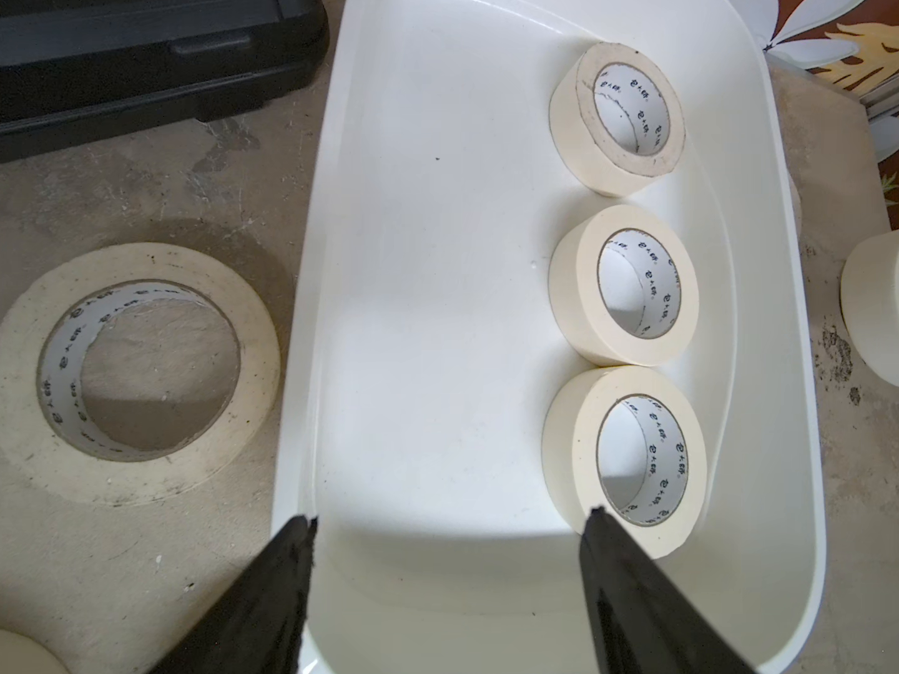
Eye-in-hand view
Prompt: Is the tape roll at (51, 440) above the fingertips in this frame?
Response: yes

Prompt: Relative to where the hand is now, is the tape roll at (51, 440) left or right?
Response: left

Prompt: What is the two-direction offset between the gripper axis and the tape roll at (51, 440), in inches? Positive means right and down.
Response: [-6.9, 1.7]

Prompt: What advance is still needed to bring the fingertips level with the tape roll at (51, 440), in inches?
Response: 2.9

